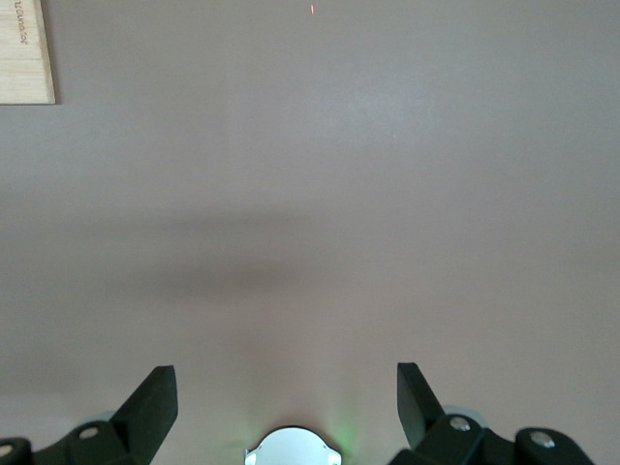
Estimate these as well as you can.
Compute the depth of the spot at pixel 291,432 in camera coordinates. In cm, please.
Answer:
The spot at pixel 291,432 sits about 72.3 cm away.
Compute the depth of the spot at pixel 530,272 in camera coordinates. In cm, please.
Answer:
The spot at pixel 530,272 sits about 65.3 cm away.
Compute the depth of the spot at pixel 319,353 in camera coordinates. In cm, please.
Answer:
The spot at pixel 319,353 sits about 69.2 cm away.
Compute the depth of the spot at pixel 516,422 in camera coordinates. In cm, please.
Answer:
The spot at pixel 516,422 sits about 72.2 cm away.
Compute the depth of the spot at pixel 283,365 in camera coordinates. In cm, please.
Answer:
The spot at pixel 283,365 sits about 69.8 cm away.
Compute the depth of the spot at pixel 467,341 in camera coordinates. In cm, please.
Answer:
The spot at pixel 467,341 sits about 68.4 cm away.
